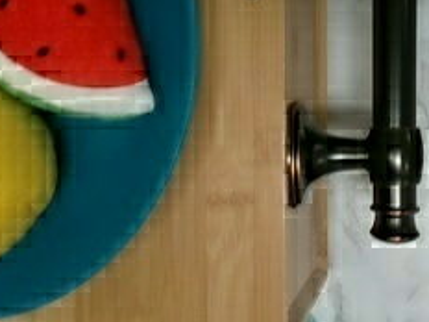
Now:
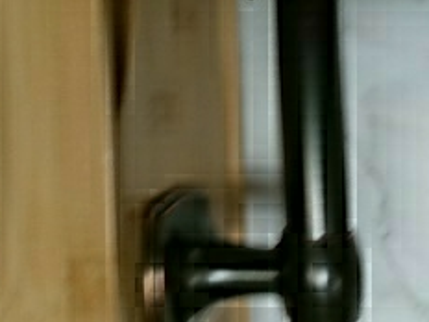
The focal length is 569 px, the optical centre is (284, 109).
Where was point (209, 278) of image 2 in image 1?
[326, 154]
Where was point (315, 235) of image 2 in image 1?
[395, 127]
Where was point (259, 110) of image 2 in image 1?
[337, 55]
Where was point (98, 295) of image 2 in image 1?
[274, 151]
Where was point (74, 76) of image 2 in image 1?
[262, 21]
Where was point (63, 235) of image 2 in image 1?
[252, 116]
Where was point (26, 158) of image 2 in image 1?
[230, 70]
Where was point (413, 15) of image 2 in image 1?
out of view
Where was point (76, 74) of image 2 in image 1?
[263, 20]
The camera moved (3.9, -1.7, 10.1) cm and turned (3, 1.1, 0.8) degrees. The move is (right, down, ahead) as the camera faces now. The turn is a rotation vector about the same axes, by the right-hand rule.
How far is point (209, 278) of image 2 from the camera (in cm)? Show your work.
In image 1: (326, 154)
Lens distortion: small
Without the rotation = (326, 154) rotated by (-3, -1.1, -0.8) degrees = (316, 184)
Shift in x = 316 - 209 = 107 px
Pixels from centre = 316 - 284 = 32 px
Depth = (focal length × move right - pixels from centre × move ahead) / shift = (569 × 3.9 - 32 × 10.1) / 107 = (2219.1 - 323.2) / 107 = 1895.9 / 107 = 17.7 cm
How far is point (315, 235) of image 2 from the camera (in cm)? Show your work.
In image 1: (395, 127)
Lens distortion: small
Without the rotation = (395, 127) rotated by (-3, -1.1, -0.8) degrees = (384, 155)
Shift in y = 155 - 235 = -80 px
Pixels from centre = 155 - 109 = 46 px
Depth = (focal length × move down - pixels from centre × move ahead) / shift = (569 × (-1.7) - 46 × 10.1) / (-80) = (-967.3 - 464.6) / (-80) = -1431.9 / (-80) = 17.9 cm
